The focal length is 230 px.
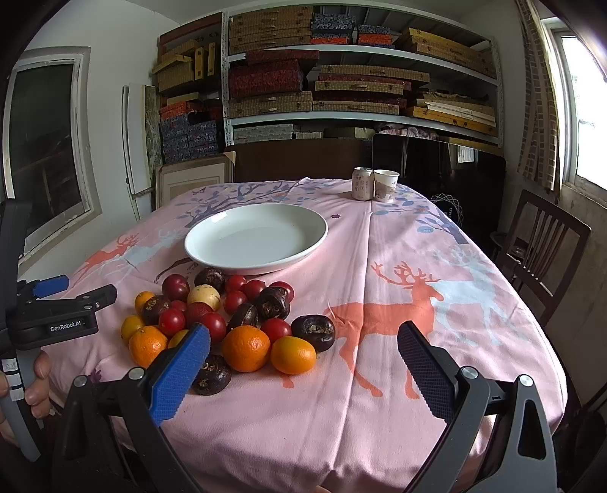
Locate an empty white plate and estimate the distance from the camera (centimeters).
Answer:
[256, 237], 44.2 centimeters

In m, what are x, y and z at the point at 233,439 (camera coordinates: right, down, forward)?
(-0.053, 0.134, 0.128)

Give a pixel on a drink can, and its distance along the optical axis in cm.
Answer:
(362, 184), 62.2 cm

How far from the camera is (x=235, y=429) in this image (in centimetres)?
13.6

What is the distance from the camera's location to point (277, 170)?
1.40 metres

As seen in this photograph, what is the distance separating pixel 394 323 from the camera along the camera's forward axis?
0.24m

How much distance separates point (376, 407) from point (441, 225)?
1.438 ft

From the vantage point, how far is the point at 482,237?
1261 millimetres

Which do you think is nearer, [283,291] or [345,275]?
[283,291]

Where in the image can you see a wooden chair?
(538, 258)

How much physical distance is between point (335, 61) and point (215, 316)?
1.88 meters

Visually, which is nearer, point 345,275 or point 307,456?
point 307,456

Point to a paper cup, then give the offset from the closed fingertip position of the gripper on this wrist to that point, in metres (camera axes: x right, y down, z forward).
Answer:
[386,184], offset (0.221, -0.240, 0.466)

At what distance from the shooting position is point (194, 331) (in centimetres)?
9.8

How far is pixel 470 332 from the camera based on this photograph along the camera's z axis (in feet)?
0.70

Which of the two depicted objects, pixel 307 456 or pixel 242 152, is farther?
pixel 242 152

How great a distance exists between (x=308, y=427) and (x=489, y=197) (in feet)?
5.45

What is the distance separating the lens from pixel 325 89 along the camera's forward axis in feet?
3.67

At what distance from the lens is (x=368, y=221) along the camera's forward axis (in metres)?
0.51

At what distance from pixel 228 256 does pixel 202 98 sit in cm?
184.2

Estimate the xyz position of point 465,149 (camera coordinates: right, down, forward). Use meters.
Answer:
(0.990, -0.673, 1.081)
